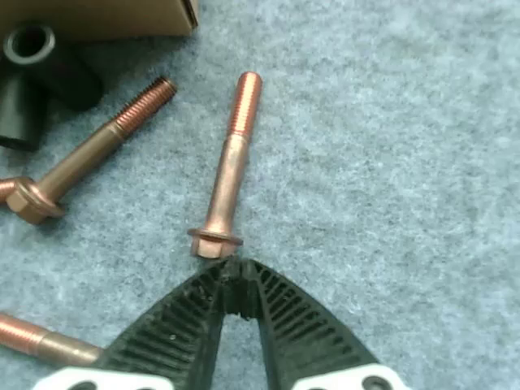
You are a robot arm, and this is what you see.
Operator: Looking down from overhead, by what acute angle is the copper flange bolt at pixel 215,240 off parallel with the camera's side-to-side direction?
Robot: 83°
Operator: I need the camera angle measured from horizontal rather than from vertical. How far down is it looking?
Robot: 80°
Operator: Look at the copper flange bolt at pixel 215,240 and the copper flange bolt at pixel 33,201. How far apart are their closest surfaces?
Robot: 2.4 centimeters
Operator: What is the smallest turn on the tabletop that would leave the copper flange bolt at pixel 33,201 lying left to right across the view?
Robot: 41°
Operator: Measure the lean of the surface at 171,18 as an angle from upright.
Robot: 1°
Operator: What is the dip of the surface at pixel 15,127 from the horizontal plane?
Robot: 33°
